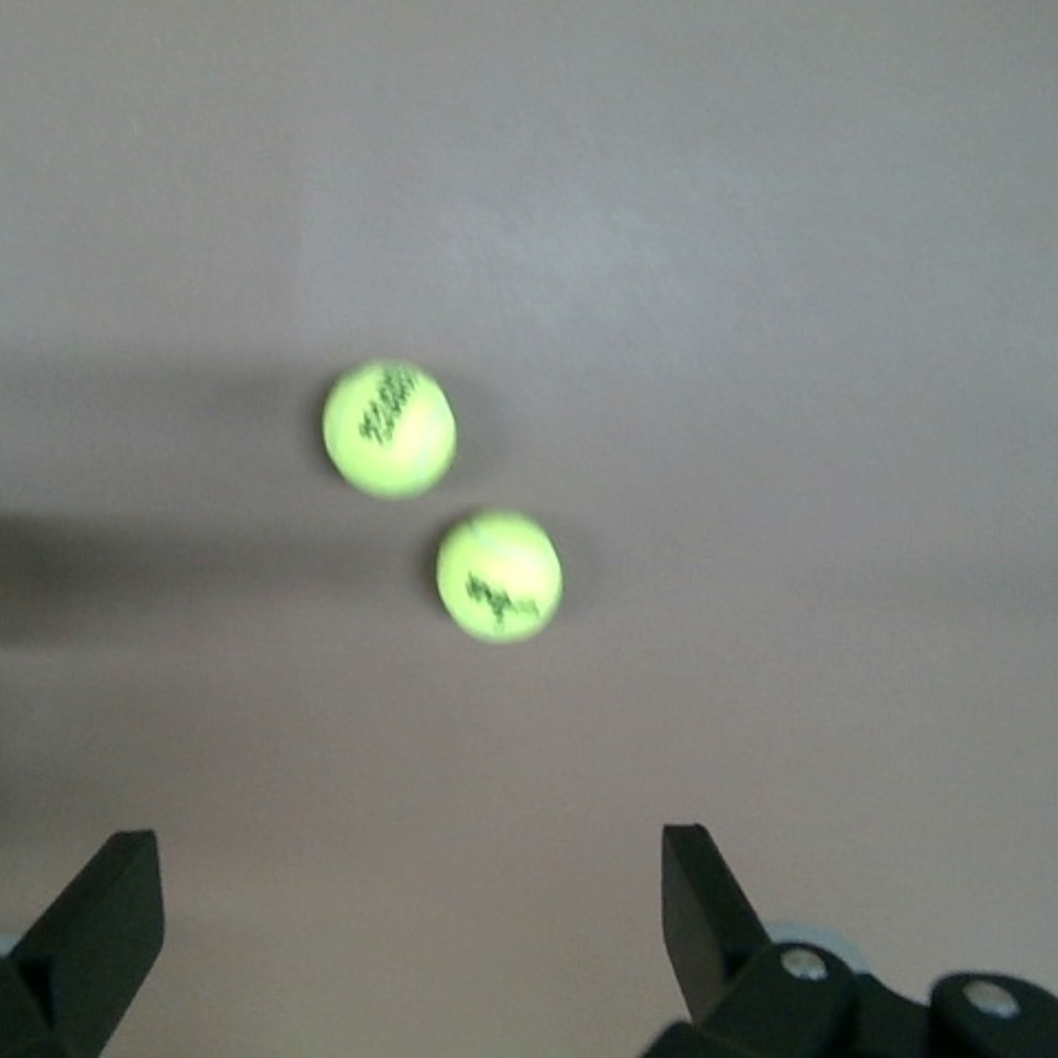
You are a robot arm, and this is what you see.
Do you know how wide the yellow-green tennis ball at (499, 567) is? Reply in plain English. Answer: Measured across, the yellow-green tennis ball at (499, 567) comes to 6.6 cm.
